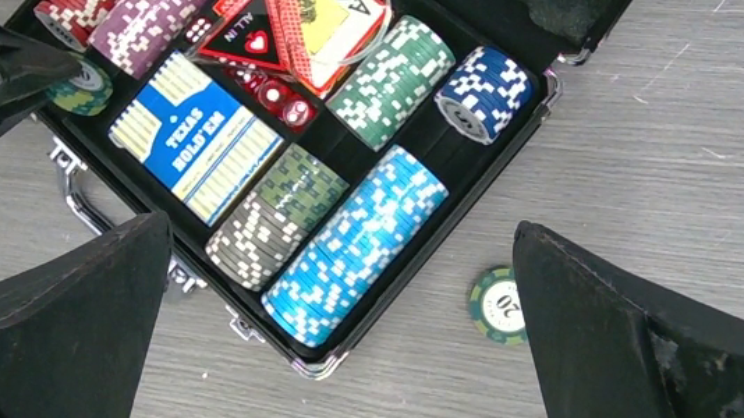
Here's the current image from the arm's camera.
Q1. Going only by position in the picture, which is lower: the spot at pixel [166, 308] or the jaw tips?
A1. The spot at pixel [166, 308] is lower in the picture.

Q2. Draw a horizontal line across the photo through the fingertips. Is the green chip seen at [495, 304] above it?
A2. No.

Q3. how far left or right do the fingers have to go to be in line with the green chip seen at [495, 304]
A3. Looks like 3.2in to the right.

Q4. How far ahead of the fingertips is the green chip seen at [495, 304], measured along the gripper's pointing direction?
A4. Roughly 2.6in ahead of the tips.

